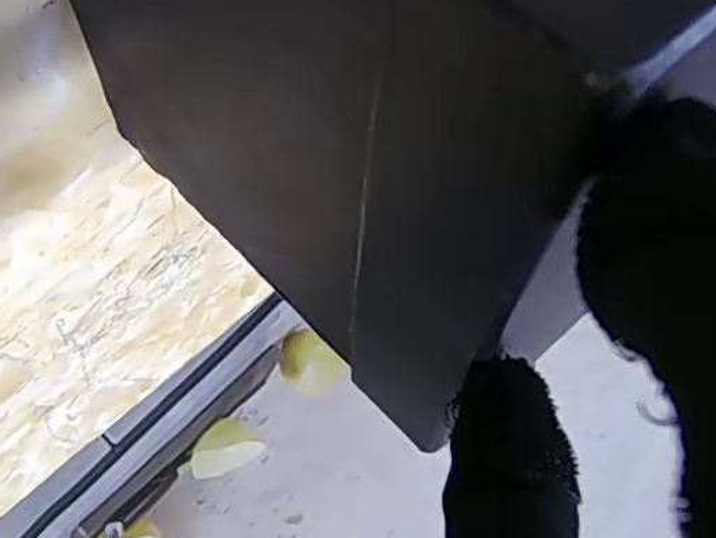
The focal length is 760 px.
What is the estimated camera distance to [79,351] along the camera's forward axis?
1.087 feet

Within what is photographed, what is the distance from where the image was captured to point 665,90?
0.089m

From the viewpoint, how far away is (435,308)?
0.471ft

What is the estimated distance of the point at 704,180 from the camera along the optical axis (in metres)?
0.079

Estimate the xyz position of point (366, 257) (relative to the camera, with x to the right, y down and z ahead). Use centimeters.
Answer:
(0.1, -0.2, 15.6)

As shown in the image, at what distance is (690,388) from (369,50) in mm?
63

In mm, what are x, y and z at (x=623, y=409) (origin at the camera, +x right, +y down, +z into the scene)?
(149, 80, 428)

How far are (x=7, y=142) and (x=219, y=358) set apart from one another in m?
0.242

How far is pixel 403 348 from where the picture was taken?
6.70 inches

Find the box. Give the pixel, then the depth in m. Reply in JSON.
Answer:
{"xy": [330, 38], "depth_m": 0.114}

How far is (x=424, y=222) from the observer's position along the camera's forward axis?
0.127 m

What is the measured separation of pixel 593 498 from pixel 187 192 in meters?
0.286

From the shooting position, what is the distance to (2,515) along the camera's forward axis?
1.254 ft

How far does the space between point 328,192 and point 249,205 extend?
2.02 inches

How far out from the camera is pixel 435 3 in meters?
0.091

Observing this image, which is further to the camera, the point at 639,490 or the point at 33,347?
the point at 639,490

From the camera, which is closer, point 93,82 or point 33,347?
point 93,82

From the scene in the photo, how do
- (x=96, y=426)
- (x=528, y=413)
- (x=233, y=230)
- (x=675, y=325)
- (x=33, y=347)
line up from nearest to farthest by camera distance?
(x=675, y=325), (x=528, y=413), (x=233, y=230), (x=33, y=347), (x=96, y=426)
